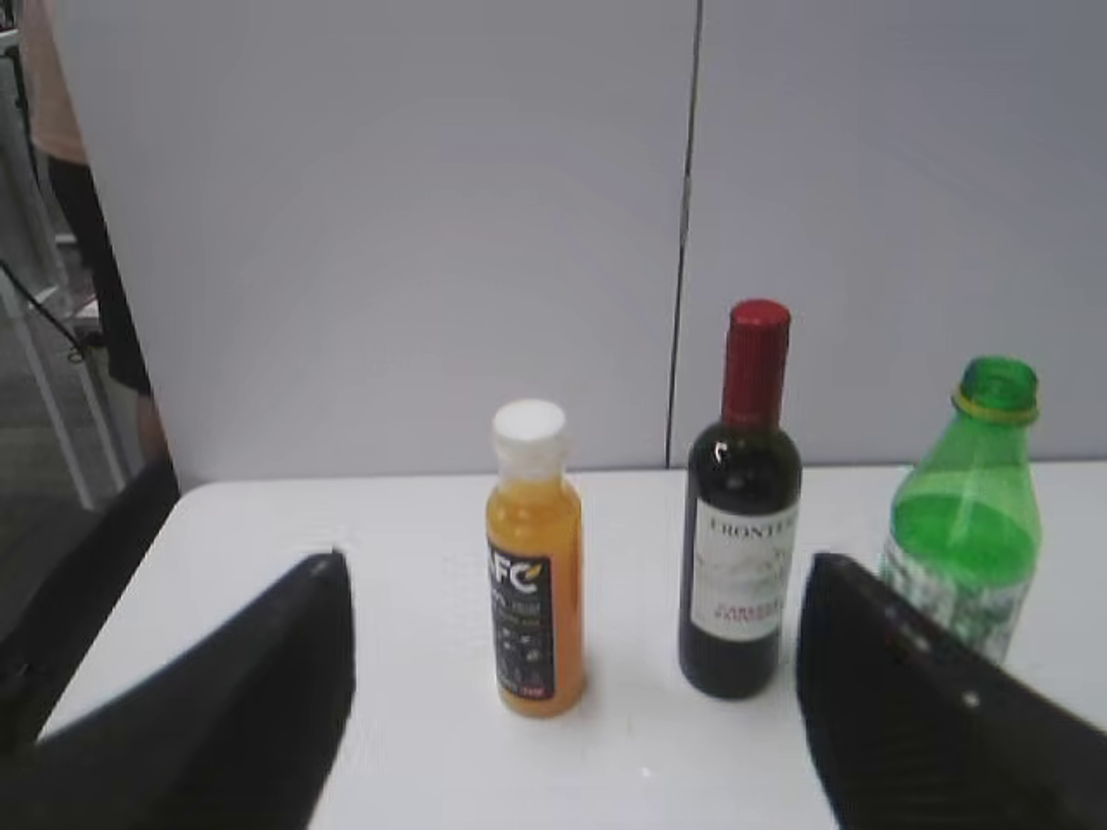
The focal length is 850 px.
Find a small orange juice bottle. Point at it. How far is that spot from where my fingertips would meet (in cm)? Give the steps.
Where the fingertips would meet: pixel (574, 620), depth ≈ 12.0 cm
Small orange juice bottle: pixel (531, 502), depth ≈ 40.9 cm
Ahead = object depth - fingertip depth = 40.9 - 12.0 = 28.9 cm
Right of the fingertips ≈ -1.5 cm
Down from the fingertips ≈ 2.1 cm
Total distance = √(ahead² + right² + down²) = √(28.9² + (-1.5)² + 2.1²) = 29.0 cm
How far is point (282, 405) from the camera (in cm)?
65.8
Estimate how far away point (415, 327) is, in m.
0.630
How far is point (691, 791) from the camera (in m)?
0.449
